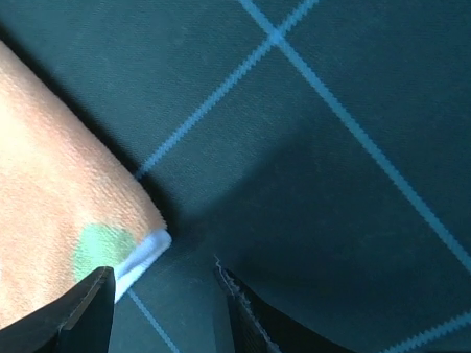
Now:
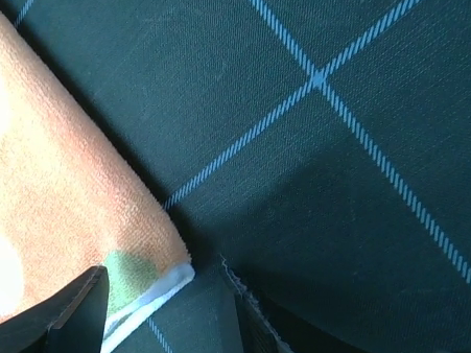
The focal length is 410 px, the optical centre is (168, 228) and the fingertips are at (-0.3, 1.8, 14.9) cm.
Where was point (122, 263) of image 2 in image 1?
[99, 236]
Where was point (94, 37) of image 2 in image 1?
[49, 9]
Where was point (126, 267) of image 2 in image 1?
[103, 239]
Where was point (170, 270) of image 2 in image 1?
[146, 238]
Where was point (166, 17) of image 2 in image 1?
out of view
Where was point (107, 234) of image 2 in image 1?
[81, 208]
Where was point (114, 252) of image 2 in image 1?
[89, 225]
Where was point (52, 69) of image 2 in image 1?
[9, 45]
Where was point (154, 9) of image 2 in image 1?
out of view
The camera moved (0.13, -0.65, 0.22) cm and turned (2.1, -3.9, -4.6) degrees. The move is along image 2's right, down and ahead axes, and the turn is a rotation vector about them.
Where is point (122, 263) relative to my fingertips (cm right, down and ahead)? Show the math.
Same point in image 1: (99, 236)
Lens distortion: small
With the camera's turn undone = (99, 236) rotated by (-2.1, 3.9, 4.6) degrees = (126, 246)
Shift in y = 246 - 263 = -17 px
Pixels from centre = 246 - 228 = 18 px
Depth = (focal length · move down - pixels from centre · move ahead) / shift = (410 · (-0.65) - 18 · 0.22) / (-17) = (-266.5 - 3.96) / (-17) = -270.46 / (-17) = 15.9 cm
Right of the camera = (x - centre x) · depth / focal length = (122 - 168) · 15.9 / 410 = -1.8 cm
Down from the camera = (y - centre y) · depth / focal length = (263 - 228) · 15.9 / 410 = 1.4 cm
Offset = (right, down, depth) - fingertips = (-1.8, 1.4, 15.9) - (-0.3, 1.8, 14.9) = (-1.5, -0.4, 1.0) cm
Would the fingertips close on that exact spot? maybe
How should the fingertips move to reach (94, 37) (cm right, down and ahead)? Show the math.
Same point in image 1: (49, 9)
Lens distortion: small
With the camera's turn undone = (49, 9) rotated by (-2.1, 3.9, 4.6) degrees = (97, 24)
Shift in y = 24 - 37 = -13 px
Pixels from centre = 24 - 228 = -204 px
Depth = (focal length · move down - pixels from centre · move ahead) / shift = (410 · (-0.65) - (-204) · 0.22) / (-13) = (-266.5 - (-44.88)) / (-13) = -221.62 / (-13) = 17.0 cm
Right of the camera = (x - centre x) · depth / focal length = (94 - 168) · 17.0 / 410 = -3.1 cm
Down from the camera = (y - centre y) · depth / focal length = (37 - 228) · 17.0 / 410 = -7.9 cm
Offset = (right, down, depth) - fingertips = (-3.1, -7.9, 17.0) - (-0.3, 1.8, 14.9) = (-2.8, -9.7, 2.1) cm
Would the fingertips close on that exact spot? no
